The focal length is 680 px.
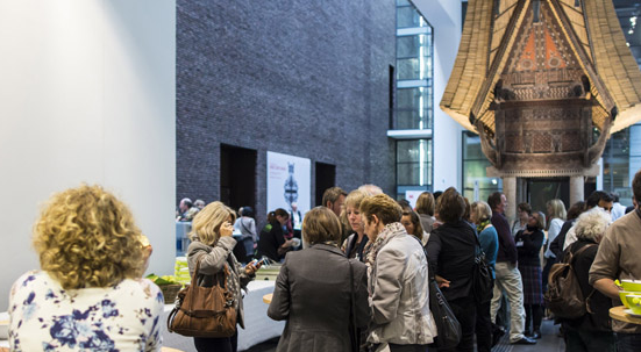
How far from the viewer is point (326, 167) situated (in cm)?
2037

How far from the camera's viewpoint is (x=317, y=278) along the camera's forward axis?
3.31 m

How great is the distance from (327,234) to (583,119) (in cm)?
660

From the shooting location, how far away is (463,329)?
4647 mm

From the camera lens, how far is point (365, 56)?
902 inches

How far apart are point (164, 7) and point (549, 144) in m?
5.41

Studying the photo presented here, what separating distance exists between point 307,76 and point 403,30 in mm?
8987

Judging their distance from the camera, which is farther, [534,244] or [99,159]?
[534,244]

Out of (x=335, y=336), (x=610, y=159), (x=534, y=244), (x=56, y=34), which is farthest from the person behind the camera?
(x=610, y=159)

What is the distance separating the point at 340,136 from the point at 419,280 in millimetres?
17420

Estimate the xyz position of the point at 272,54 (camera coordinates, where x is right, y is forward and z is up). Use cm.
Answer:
(-116, 1681, 299)

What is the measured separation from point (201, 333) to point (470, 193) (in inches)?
627

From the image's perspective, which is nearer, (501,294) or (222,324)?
(222,324)

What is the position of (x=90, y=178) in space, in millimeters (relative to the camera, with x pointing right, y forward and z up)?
(-1813, 5463, -20)

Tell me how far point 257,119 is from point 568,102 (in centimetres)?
870

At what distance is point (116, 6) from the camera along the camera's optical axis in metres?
5.78

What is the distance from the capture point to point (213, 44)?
14442 mm

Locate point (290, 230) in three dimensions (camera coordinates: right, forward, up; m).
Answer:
(-0.47, 10.77, -0.87)

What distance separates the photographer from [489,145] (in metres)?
9.62

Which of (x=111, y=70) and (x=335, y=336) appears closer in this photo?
(x=335, y=336)

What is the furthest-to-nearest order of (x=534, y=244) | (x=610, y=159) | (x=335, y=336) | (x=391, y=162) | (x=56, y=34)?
(x=391, y=162), (x=610, y=159), (x=534, y=244), (x=56, y=34), (x=335, y=336)

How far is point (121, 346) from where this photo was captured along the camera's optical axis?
5.66 ft

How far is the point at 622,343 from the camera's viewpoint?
10.8 feet
